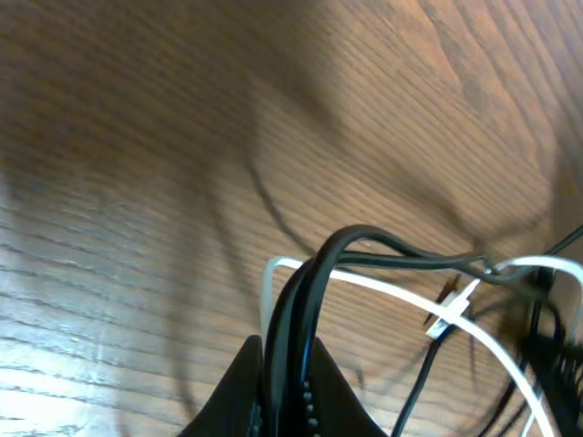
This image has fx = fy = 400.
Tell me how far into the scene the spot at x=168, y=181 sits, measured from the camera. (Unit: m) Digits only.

0.129

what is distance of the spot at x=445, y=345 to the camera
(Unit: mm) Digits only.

236

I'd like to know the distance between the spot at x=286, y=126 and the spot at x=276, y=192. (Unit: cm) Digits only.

2.5

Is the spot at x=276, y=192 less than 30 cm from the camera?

yes

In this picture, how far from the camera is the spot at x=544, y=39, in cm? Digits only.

21.2

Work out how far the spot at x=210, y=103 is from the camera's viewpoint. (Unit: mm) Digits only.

129

